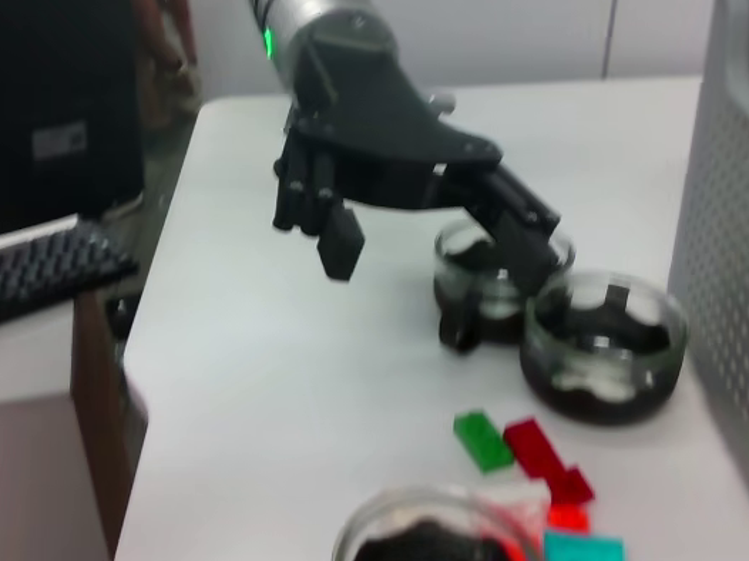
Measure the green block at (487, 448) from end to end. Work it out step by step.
True size ≈ 3.1 cm
Edge pixels: (465, 415), (500, 468)
Size in pixels = √((500 − 465)² + (468 − 415)²) = 64 px
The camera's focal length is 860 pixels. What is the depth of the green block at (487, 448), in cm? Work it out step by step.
Distance = focal length × true size ÷ size in pixels = 860 × 3.1 ÷ 64 = 41.7 cm
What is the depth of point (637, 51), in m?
0.811
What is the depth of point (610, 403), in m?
0.399
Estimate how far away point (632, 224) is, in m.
0.567
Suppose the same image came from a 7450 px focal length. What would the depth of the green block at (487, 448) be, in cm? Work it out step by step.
Distance = focal length × true size ÷ size in pixels = 7450 × 3.1 ÷ 64 = 360.9 cm
